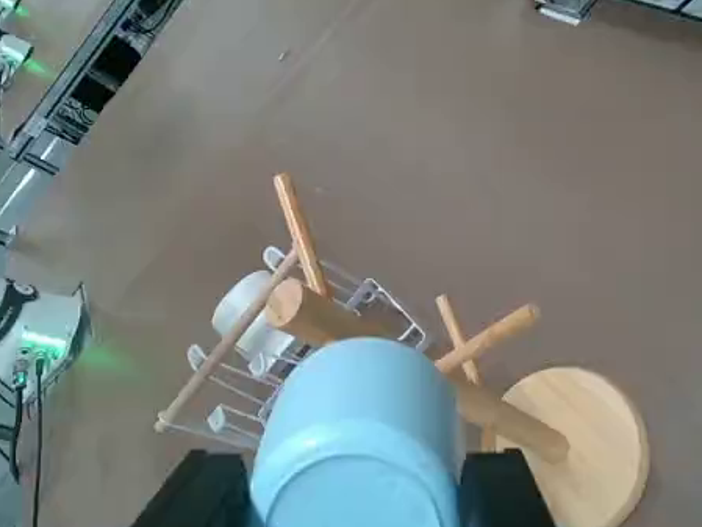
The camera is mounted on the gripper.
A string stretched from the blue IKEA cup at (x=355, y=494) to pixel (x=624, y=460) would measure 41.4 cm.
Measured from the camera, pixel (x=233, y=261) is 99.1 cm away.
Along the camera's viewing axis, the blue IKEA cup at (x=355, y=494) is 12.7 cm out.
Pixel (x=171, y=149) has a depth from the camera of 134.2 cm.
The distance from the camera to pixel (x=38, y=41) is 276.6 cm.
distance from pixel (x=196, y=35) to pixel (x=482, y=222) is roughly 114.3 cm
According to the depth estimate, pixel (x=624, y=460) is 46.2 cm from the camera.
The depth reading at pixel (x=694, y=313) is 48.7 cm.
